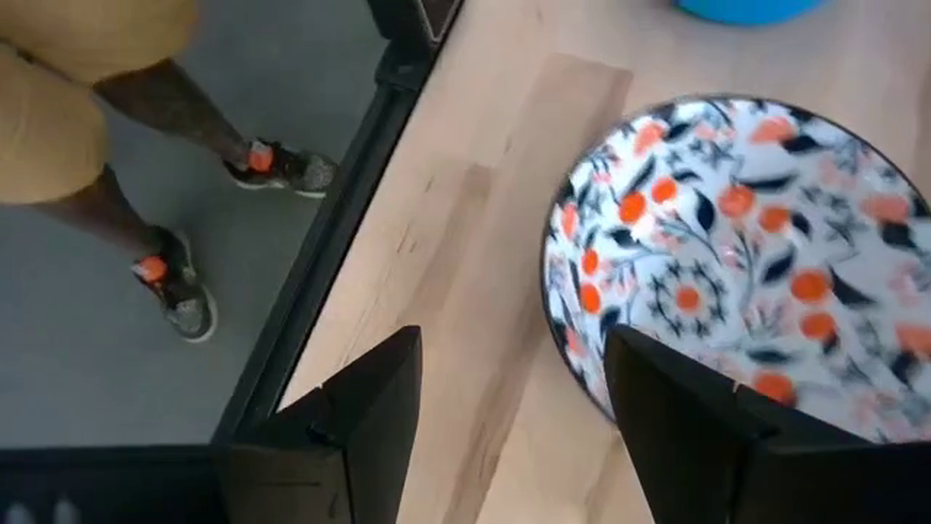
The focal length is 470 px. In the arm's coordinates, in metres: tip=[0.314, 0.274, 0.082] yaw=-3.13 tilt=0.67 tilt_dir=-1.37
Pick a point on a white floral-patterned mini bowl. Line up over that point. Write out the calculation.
White floral-patterned mini bowl: pixel (738, 233)
Where the gripper would land: (531, 373)
Gap right in the picture ≈ 0.080 m
Gap up in the picture ≈ 0.049 m
Picture right, in the arm's axes = (cos(yaw), sin(yaw)) = (cos(-3.13), sin(-3.13)) = (-1.000, -0.012)
Picture up, in the arm's axes = (-sin(yaw), cos(yaw)) = (0.012, -1.000)
Move = gap right * picture right + gap up * picture up = 0.080 * (-1.000, -0.012) + 0.049 * (0.012, -1.000) = (-0.079, -0.050) m
New position = tip + move = (0.314, 0.274) + (-0.079, -0.050) = (0.235, 0.224) m
Distance to move = sqrt((-0.079)^2 + (-0.050)^2) = 0.093 m
Lined up already (within 0.02 m)? 0.093 >= 0.02, so no
